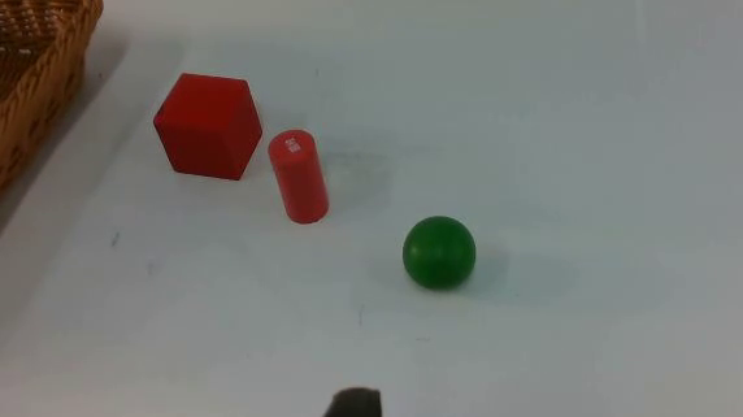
After a horizontal flip of the picture, which one should I tell a viewer is the rightmost, the red cylinder at (x=292, y=152) or the green ball?
The red cylinder.
Suppose a gust pushed the red block at (x=205, y=121) rightward in the camera's view. Would that bring it nearer to the green ball side to side?
Yes.
A crop window starts centred on the image; to bring it closer to the red block at (x=205, y=121), should it slide left or right?
Left.
